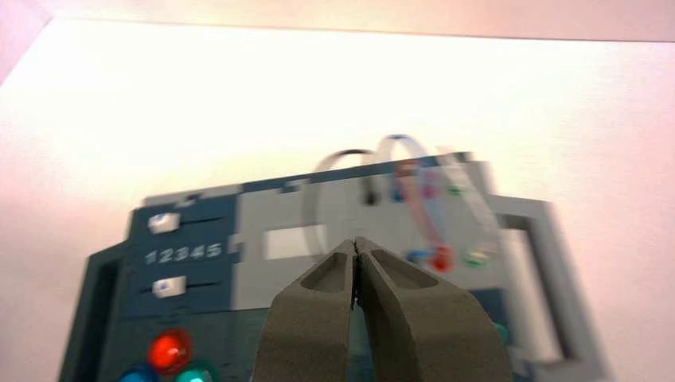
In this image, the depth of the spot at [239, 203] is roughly 28.9 centimetres.
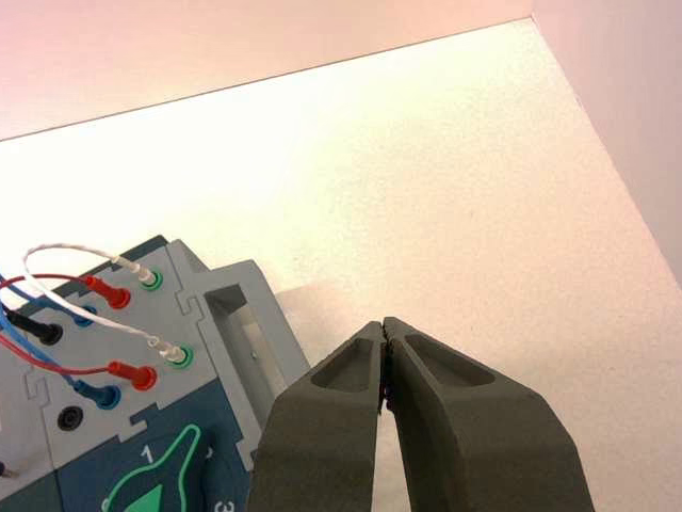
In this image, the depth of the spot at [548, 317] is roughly 34.2 centimetres.
